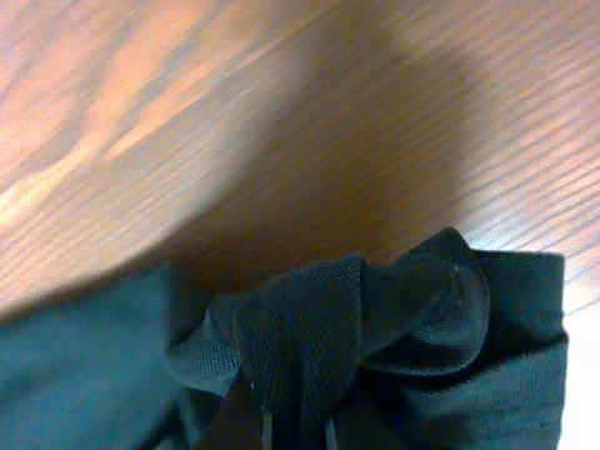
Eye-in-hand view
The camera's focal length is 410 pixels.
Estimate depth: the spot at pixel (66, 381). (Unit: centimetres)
~22.5 cm

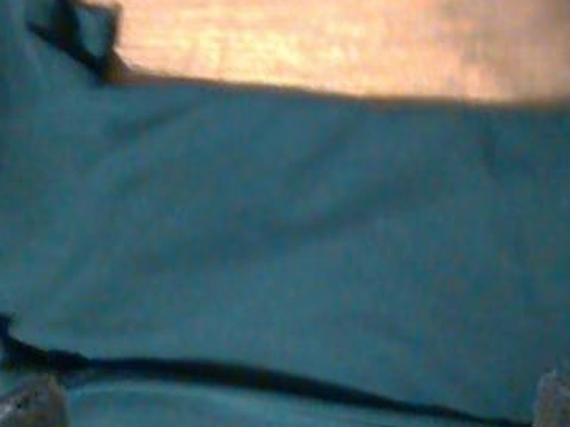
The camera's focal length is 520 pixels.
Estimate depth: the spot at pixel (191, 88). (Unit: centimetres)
~31.6 cm

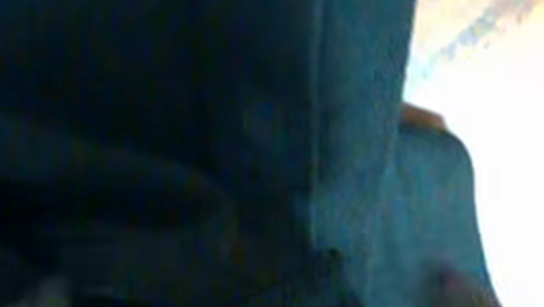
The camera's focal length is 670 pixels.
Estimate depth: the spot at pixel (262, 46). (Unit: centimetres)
~10.7 cm

